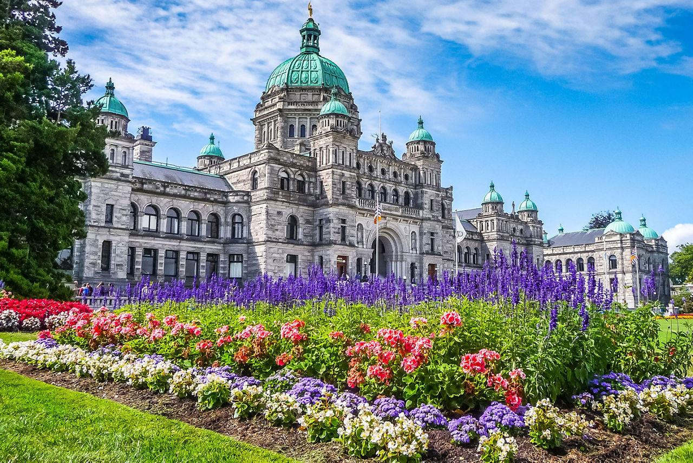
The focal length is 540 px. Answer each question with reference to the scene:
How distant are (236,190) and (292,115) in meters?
13.2

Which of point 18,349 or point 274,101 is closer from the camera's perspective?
point 18,349

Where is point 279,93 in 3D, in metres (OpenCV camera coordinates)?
(-6.58, -13.55, 53.44)

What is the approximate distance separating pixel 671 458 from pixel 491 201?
63809 millimetres

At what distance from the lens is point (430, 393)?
739 cm

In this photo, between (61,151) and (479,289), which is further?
(61,151)

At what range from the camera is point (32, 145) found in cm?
1972

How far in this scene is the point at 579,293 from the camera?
9.27 meters

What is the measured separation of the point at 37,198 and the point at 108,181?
16067 millimetres

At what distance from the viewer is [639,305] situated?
449 inches

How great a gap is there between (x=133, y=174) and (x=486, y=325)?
1432 inches

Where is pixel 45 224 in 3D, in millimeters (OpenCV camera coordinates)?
(-11349, -255, 20500)

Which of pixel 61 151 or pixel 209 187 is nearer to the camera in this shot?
pixel 61 151

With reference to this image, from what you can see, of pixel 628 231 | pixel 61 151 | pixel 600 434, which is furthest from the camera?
pixel 628 231

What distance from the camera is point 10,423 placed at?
7039 mm

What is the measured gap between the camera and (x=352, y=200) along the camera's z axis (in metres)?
44.2

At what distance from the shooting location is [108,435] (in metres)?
6.74

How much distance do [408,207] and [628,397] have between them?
137 ft

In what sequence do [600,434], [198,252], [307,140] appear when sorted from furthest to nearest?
[307,140] > [198,252] > [600,434]

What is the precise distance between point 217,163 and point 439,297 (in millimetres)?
39545

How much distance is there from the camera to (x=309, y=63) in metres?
55.5

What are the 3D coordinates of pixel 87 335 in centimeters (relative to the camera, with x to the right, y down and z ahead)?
(-588, 237, 1233)

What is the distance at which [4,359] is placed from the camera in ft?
39.1
